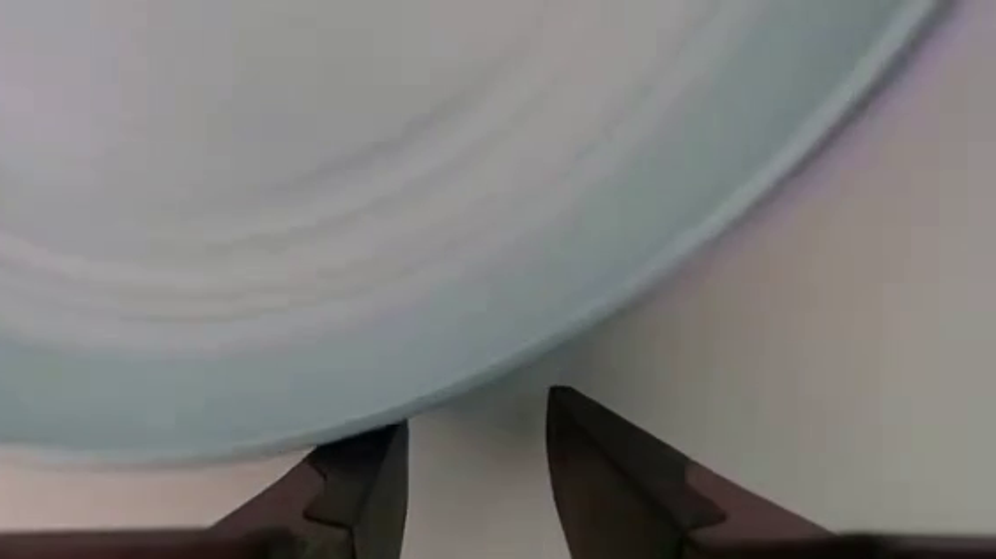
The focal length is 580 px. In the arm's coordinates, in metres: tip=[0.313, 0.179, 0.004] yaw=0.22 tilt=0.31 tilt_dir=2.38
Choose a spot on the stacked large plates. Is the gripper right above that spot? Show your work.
Stacked large plates: at (393, 411)
Spot straight below the gripper: (492, 399)
Offset right in the image ≈ -0.013 m
Offset up in the image ≈ 0.006 m (measured parallel to the ground, though from here the point appears below the landing spot)
Image right, in the arm's axes = (cos(yaw), sin(yaw)) = (cos(0.22), sin(0.22)) = (0.976, 0.218)
Image up, in the arm's axes = (-sin(yaw), cos(yaw)) = (-0.218, 0.976)
Move = offset right × image right + offset up × image up = -0.013 × (0.976, 0.218) + 0.006 × (-0.218, 0.976) = (-0.014, 0.003) m
Goal = tip + move = (0.313, 0.179) + (-0.014, 0.003) = (0.299, 0.182) m
Distance to move = √((-0.014)² + 0.003²) = 0.014 m
Lined up (within 0.02 m)? 0.014 < 0.02, so yes
